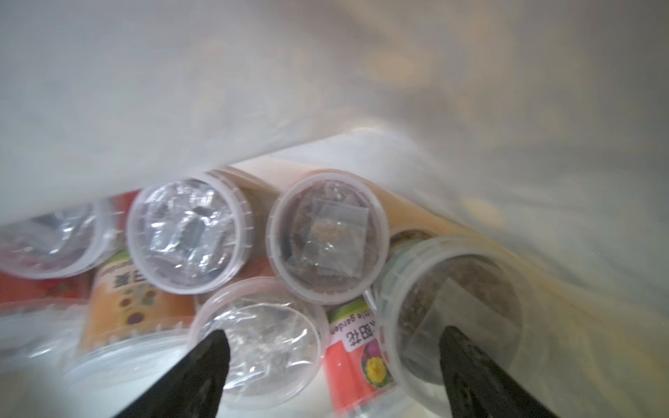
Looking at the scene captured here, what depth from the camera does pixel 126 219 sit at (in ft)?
0.46

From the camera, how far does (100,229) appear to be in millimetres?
133

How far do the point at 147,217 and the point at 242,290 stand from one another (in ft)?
0.23

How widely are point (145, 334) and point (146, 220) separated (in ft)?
0.19

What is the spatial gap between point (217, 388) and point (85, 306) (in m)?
0.11

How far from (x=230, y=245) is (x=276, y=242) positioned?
0.03m

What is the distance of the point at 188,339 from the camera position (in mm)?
130

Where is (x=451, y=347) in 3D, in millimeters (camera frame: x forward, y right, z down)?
(86, 44, 48)

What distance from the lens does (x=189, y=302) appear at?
0.454 feet

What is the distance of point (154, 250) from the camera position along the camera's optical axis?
137mm

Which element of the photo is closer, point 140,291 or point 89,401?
point 140,291

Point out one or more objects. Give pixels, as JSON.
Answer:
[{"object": "red-labelled jar", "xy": [356, 357]}]

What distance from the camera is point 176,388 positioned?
0.07 metres

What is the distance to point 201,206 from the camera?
143mm

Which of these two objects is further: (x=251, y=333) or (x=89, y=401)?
(x=89, y=401)

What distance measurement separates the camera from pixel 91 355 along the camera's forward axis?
12.1cm

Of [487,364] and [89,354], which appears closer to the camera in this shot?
[487,364]

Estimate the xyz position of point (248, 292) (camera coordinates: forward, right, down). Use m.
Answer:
(0.138, -0.049, 0.046)
